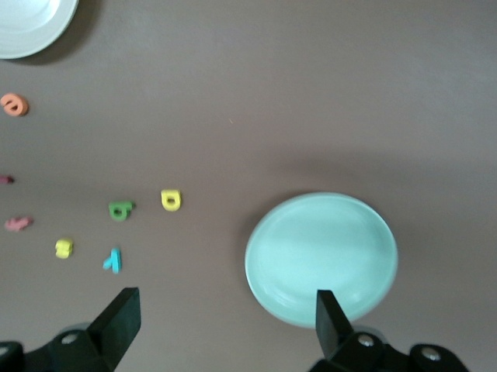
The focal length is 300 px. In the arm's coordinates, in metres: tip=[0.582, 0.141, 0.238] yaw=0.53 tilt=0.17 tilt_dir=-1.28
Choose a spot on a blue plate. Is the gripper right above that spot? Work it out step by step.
Blue plate: at (321, 240)
Spot straight below the gripper: (247, 183)
Gap right in the image ≈ 0.100 m
Gap up in the image ≈ -0.079 m
Image right, in the arm's axes = (cos(yaw), sin(yaw)) = (cos(0.53), sin(0.53)) = (0.863, 0.506)
Image up, in the arm's axes = (-sin(yaw), cos(yaw)) = (-0.506, 0.863)
Move = gap right · image right + gap up · image up = 0.100 · (0.863, 0.506) + (-0.079) · (-0.506, 0.863) = (0.126, -0.018) m
Target = tip + move = (0.582, 0.141) + (0.126, -0.018) = (0.708, 0.123) m
Length of the move = √(0.126² + (-0.018)²) = 0.127 m
Lined up (within 0.02 m)? 0.127 ≥ 0.02, so no
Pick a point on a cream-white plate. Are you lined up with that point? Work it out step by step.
Cream-white plate: at (32, 23)
Spot straight below the gripper: (247, 183)
Gap right in the image ≈ -0.237 m
Gap up in the image ≈ 0.191 m
Image right, in the arm's axes = (cos(yaw), sin(yaw)) = (cos(0.53), sin(0.53)) = (0.863, 0.506)
Image up, in the arm's axes = (-sin(yaw), cos(yaw)) = (-0.506, 0.863)
Move = gap right · image right + gap up · image up = -0.237 · (0.863, 0.506) + 0.191 · (-0.506, 0.863) = (-0.301, 0.045) m
Target = tip + move = (0.582, 0.141) + (-0.301, 0.045) = (0.281, 0.186) m
Length of the move = √((-0.301)² + 0.045²) = 0.304 m
Lined up (within 0.02 m)? 0.304 ≥ 0.02, so no
